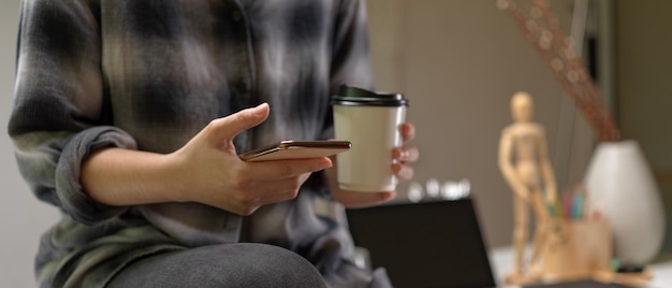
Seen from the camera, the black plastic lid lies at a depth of 5 feet.
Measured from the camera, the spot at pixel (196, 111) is 5 feet away.
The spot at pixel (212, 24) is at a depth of 5 feet.
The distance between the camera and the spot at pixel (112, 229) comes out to 5 feet.
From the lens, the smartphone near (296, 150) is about 5 feet away.
